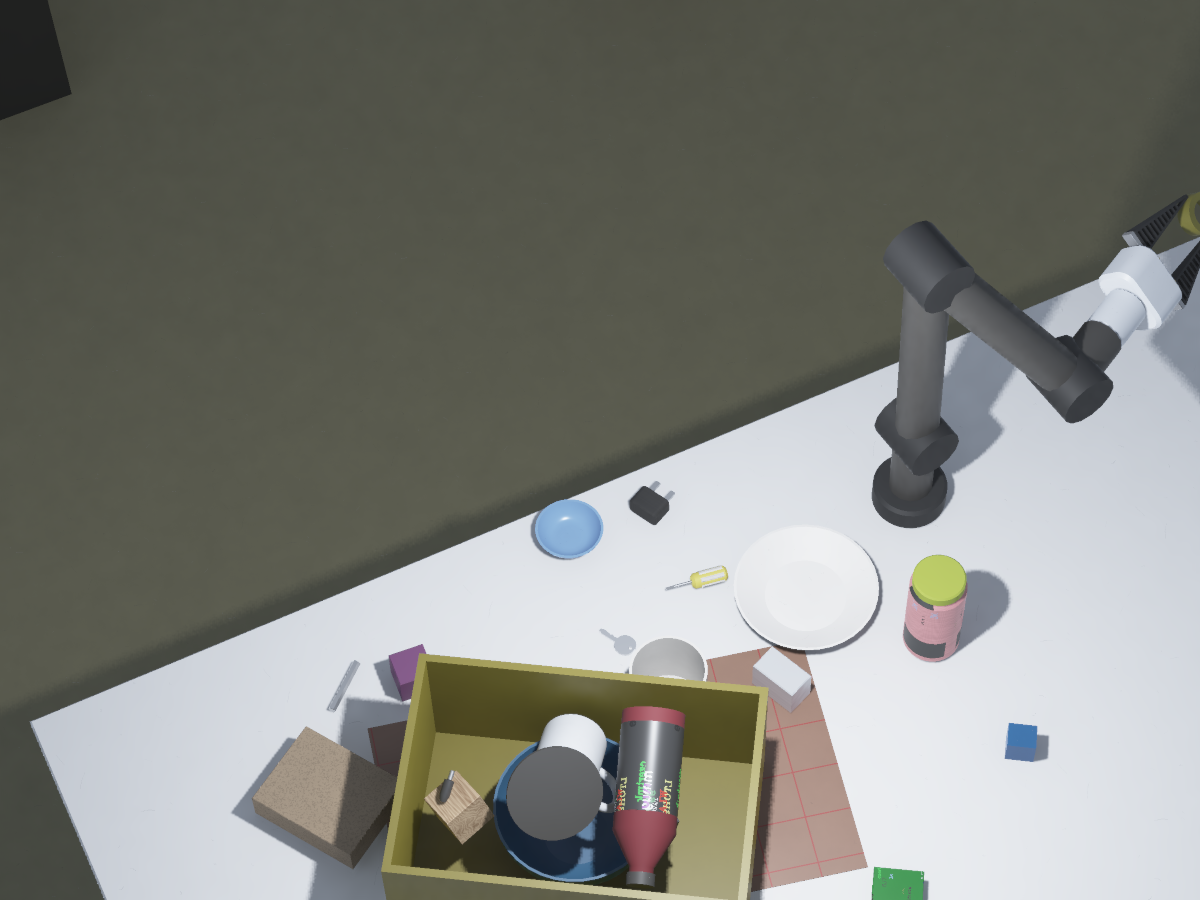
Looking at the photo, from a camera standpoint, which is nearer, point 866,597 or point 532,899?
point 532,899

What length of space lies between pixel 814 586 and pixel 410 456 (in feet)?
3.565

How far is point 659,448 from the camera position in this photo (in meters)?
4.492

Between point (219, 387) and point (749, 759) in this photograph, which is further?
point (219, 387)

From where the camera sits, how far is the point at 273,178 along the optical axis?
4.775 meters

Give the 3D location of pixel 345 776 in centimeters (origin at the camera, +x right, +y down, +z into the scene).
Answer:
(-28.2, 36.1, 339.5)

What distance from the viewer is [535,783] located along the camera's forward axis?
128.21 inches

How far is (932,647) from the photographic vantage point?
11.382ft

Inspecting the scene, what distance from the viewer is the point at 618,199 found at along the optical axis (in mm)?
4740

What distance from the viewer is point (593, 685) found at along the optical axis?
10.899 ft

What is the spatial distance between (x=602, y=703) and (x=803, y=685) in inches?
9.58

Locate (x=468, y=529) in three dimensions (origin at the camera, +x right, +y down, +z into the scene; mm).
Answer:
(-190, 115, 4424)

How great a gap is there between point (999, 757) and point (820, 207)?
1478mm

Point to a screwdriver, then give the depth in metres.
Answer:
(706, 577), 3.547 metres

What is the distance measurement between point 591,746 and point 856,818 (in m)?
0.318

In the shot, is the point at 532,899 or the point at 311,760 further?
the point at 311,760

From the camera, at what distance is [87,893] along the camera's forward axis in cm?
412.7

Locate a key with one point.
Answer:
(621, 643)

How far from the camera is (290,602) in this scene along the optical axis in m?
4.364
